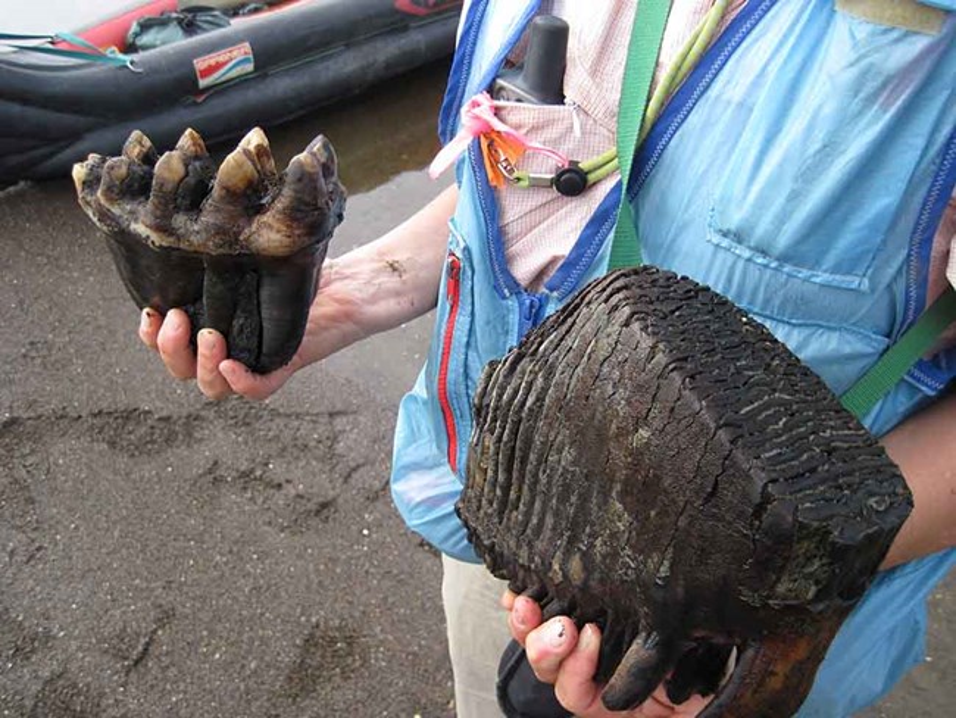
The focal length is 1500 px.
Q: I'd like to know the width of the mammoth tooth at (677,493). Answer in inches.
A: It's about 7.8 inches across.
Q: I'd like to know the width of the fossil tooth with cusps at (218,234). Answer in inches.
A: It's about 5.8 inches across.
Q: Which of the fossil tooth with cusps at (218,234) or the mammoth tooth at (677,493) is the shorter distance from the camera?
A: The mammoth tooth is nearer.
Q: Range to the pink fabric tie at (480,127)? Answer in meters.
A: Maybe 0.821 meters.
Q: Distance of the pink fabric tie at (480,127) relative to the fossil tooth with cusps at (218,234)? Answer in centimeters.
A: About 15.4 centimeters, straight-line.
